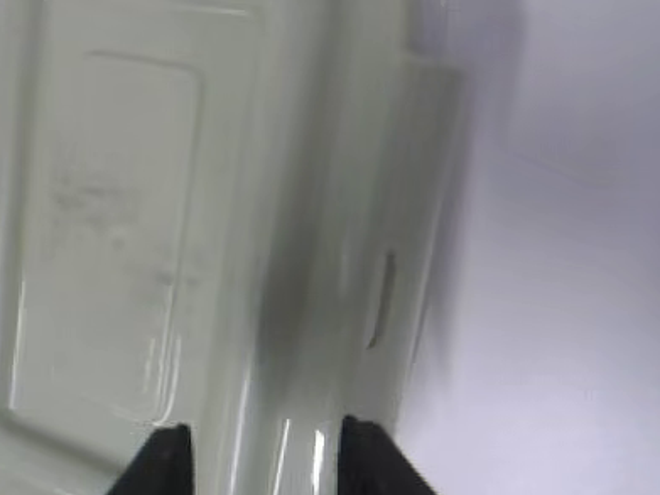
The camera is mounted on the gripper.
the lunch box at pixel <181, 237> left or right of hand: left
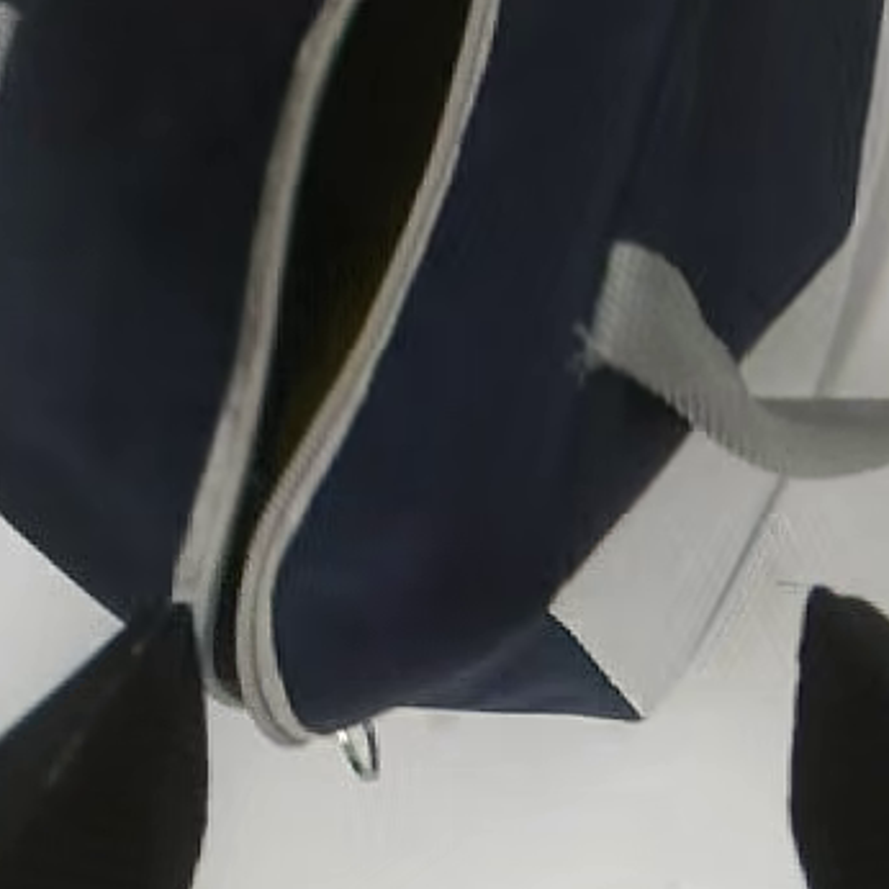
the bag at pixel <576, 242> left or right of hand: right
